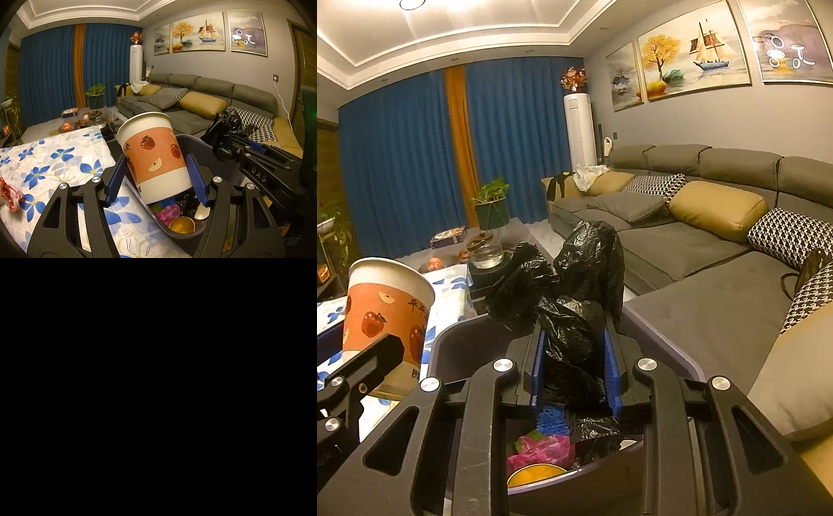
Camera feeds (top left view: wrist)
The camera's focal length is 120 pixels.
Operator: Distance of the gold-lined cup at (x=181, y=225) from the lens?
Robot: About 0.23 m
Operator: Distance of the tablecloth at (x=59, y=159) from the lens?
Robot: About 0.29 m
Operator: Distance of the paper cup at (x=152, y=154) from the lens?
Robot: About 0.10 m
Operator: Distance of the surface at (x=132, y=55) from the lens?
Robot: About 2.75 m
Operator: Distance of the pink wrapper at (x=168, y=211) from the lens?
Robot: About 0.29 m
